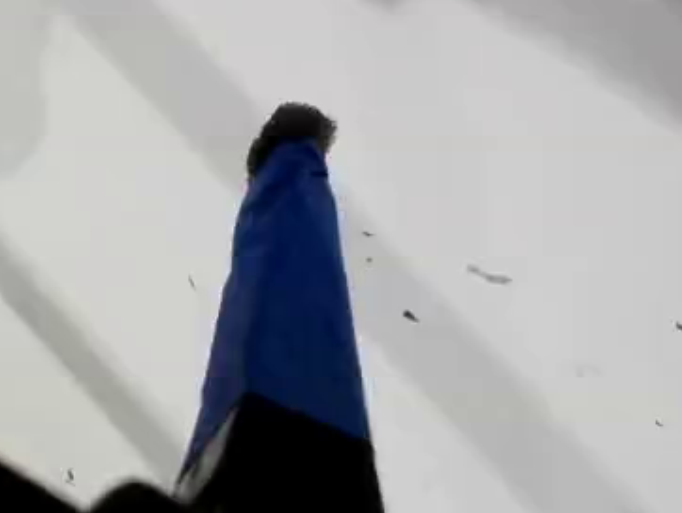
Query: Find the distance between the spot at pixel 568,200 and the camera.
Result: About 0.211 m.
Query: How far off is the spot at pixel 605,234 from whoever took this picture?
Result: About 0.212 m.
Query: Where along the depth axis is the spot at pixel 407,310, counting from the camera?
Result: About 0.252 m.
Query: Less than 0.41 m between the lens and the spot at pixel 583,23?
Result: Yes.
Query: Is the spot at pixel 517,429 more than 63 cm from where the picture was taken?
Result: No.
